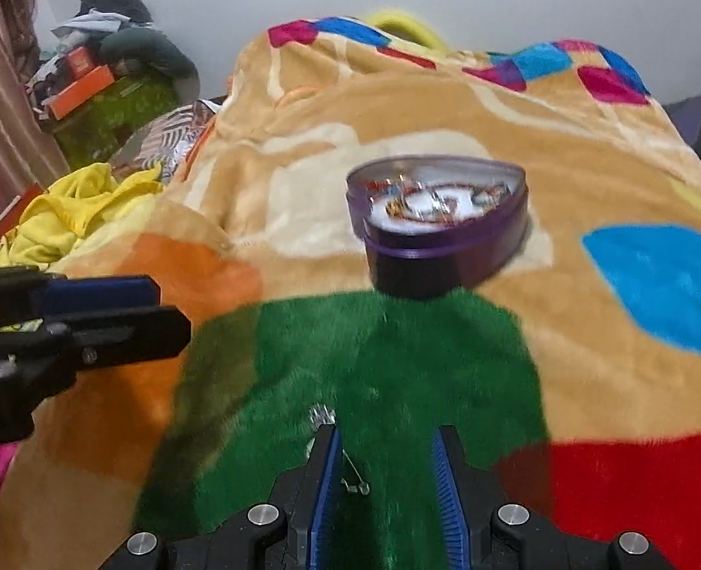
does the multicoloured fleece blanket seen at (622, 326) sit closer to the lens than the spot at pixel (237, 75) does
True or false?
true
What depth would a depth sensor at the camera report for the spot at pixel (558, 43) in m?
about 0.591 metres
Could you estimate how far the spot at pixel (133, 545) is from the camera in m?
about 0.058 metres
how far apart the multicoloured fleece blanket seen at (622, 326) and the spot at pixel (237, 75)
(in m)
about 0.758 metres
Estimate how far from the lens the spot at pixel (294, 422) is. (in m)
about 0.145 metres
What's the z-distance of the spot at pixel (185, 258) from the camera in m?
about 0.222 metres
